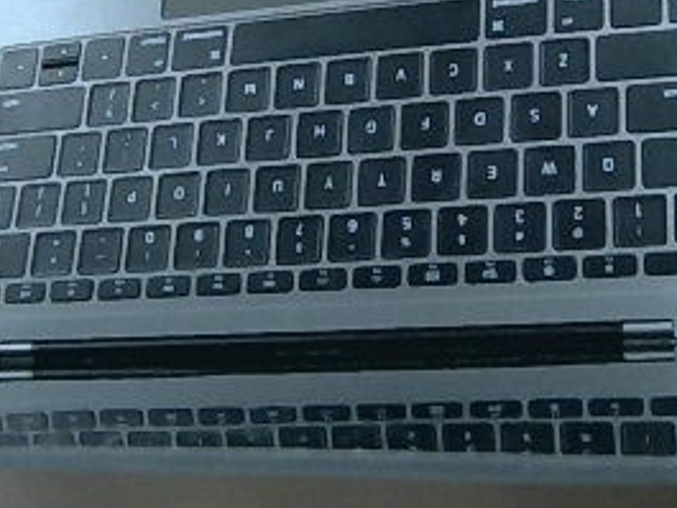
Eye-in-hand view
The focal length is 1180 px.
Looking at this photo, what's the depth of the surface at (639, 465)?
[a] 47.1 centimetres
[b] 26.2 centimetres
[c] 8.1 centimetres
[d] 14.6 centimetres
d
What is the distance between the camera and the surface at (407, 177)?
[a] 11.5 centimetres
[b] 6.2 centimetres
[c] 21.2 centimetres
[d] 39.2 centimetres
d
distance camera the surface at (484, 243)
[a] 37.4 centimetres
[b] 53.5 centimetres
a
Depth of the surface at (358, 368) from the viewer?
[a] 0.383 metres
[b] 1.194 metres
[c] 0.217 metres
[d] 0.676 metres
a
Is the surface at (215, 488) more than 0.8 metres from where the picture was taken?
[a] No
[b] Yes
a
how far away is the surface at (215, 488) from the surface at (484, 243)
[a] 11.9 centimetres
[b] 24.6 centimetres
a
